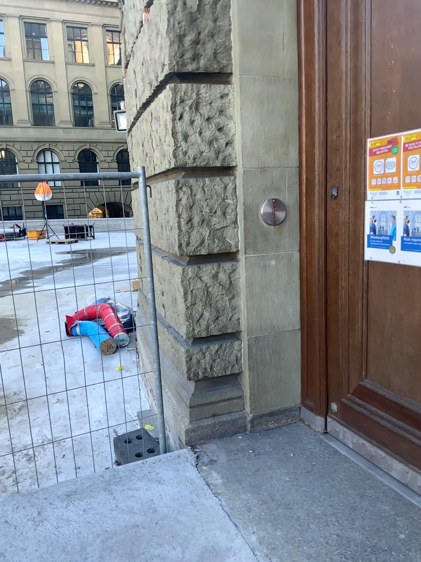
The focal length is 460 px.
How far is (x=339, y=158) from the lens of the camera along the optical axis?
2514mm

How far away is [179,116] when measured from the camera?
8.63ft

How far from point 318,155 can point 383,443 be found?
1.61 metres

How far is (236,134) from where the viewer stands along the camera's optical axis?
268cm

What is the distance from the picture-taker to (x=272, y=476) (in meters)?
2.47

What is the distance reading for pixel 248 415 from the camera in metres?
2.97

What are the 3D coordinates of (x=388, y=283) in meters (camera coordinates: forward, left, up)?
(2.30, -0.89, -0.04)

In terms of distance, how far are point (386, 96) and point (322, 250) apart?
90 centimetres

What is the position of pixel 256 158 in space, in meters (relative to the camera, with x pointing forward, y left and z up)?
(2.71, -0.27, 0.68)

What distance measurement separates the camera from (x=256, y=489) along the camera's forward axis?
237cm

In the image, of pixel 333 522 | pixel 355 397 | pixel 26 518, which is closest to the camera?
pixel 333 522

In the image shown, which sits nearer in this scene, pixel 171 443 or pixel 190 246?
pixel 190 246

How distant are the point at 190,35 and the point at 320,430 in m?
2.45

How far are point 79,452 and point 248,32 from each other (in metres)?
2.98

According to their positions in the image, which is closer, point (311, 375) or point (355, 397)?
point (355, 397)

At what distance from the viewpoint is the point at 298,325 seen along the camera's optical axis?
117 inches

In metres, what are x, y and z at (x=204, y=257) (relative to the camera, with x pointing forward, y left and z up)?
(2.78, 0.03, 0.11)

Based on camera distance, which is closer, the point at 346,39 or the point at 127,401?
the point at 346,39

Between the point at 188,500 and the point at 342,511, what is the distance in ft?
2.43

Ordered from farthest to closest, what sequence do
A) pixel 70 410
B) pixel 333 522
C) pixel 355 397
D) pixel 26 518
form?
1. pixel 70 410
2. pixel 355 397
3. pixel 26 518
4. pixel 333 522

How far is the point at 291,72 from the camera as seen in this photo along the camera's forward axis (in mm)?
2732

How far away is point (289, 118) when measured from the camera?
2.77 metres

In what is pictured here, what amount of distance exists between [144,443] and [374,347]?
1862 millimetres
